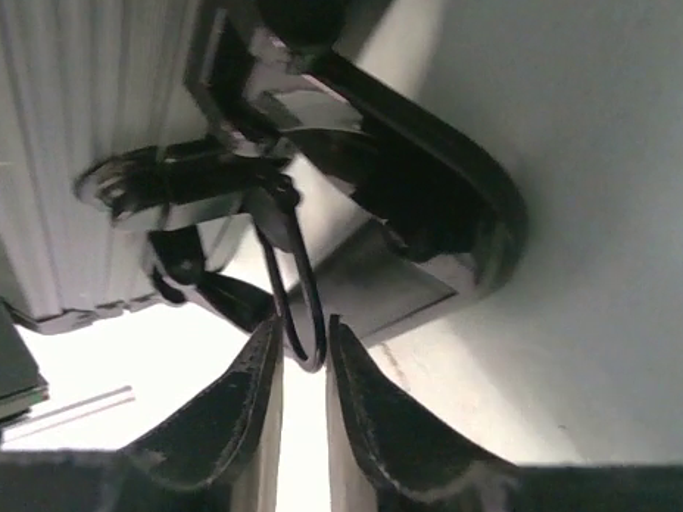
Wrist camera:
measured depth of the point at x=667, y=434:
10.4 cm
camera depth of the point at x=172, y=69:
11.1 cm
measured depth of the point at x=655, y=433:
10.6 cm
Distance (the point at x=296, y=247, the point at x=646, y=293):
7.6 cm
